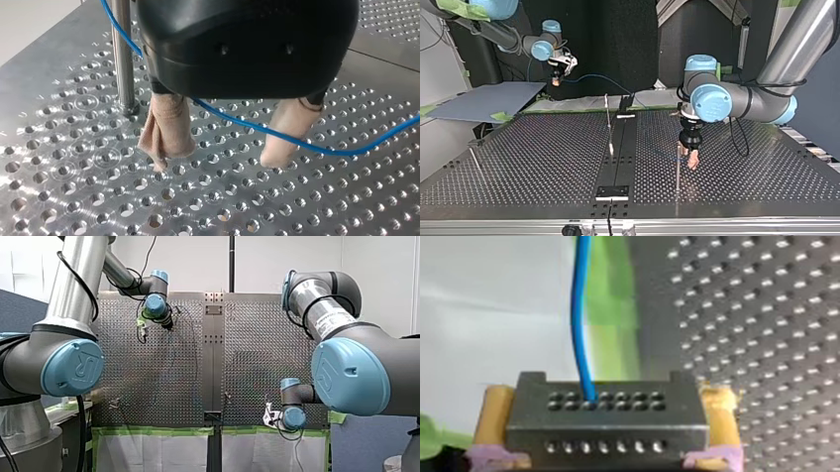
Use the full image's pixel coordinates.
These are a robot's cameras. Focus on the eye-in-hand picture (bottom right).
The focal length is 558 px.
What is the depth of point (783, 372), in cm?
39.7
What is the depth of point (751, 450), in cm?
46.2
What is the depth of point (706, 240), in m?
0.35
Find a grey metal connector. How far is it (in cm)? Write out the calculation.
Location: (605, 428)
Edges: (508, 420), (705, 420)
Size in the image = 705 − 508 = 197 px
Real size ≈ 4.1 cm
Distance from the camera = focal length × real size / size in the image = 558 × 4.1 / 197 = 11.6 cm
